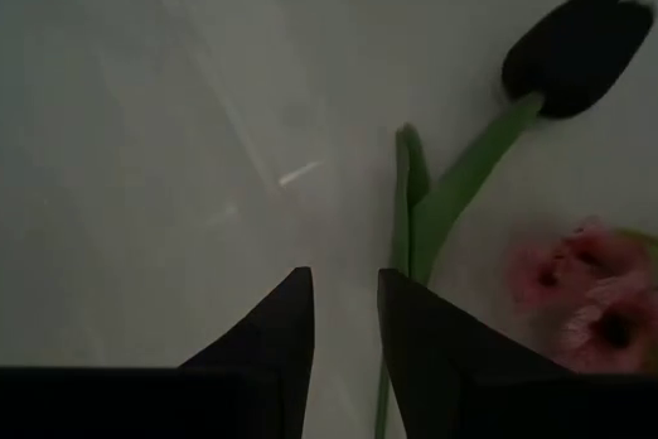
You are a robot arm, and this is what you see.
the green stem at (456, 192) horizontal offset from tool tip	right 4.7 centimetres
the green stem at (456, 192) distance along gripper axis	5.5 centimetres
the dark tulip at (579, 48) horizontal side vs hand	right
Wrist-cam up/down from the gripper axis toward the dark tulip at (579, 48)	up
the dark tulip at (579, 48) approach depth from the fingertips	5.2 centimetres
